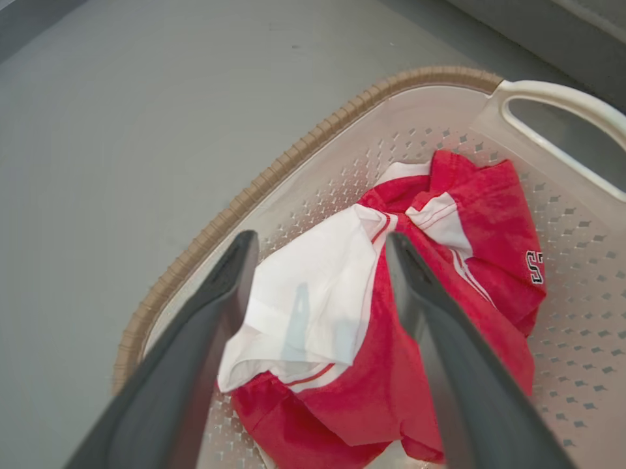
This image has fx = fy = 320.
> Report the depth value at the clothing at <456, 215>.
0.237 meters
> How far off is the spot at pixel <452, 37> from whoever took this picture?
0.389 meters
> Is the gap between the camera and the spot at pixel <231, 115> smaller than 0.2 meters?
no
